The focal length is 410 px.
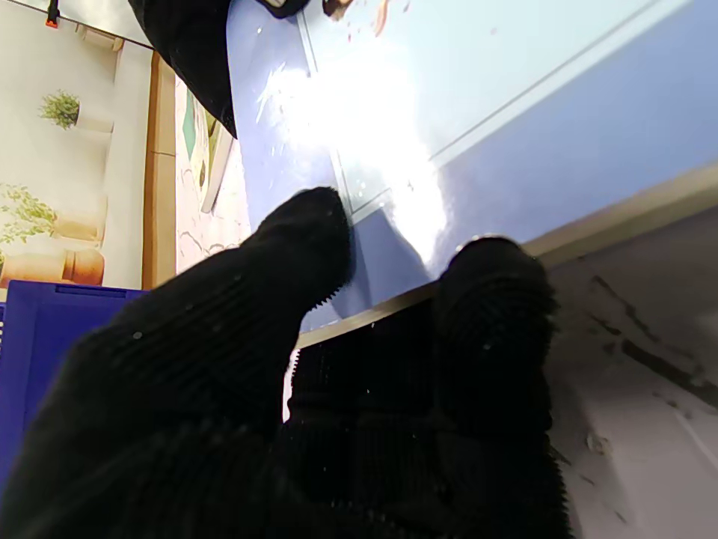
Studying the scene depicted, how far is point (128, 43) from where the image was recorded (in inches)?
37.14

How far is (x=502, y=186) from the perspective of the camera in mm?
85

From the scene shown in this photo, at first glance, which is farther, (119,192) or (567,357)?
(119,192)

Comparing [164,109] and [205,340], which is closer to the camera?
[205,340]

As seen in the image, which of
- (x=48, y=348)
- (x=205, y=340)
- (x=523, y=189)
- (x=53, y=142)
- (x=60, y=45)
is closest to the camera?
(x=205, y=340)

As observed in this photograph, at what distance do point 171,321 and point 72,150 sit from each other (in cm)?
87.9

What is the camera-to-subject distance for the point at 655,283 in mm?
82

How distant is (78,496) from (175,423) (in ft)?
0.045

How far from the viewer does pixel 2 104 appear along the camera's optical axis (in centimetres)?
69.7

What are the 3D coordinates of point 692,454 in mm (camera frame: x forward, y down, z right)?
(74, 32, 57)

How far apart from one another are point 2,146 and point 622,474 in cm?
91.9

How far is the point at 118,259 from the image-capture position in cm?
66.8

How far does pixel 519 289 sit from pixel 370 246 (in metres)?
0.046

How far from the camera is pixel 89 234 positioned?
66.1 centimetres

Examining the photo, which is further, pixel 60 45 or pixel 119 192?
pixel 60 45

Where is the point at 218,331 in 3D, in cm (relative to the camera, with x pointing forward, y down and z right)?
(6.2, 1.0, -2.2)

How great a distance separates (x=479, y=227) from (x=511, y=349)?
0.090 ft

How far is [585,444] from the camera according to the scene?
0.088 m

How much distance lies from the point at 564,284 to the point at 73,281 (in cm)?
71.5

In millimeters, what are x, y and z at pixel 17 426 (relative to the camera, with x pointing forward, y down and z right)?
(160, 68, -148)

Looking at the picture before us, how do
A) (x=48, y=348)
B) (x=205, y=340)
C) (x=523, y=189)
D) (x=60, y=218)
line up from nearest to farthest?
(x=205, y=340)
(x=523, y=189)
(x=48, y=348)
(x=60, y=218)

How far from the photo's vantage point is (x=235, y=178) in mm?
316

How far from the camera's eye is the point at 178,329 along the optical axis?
6.0cm
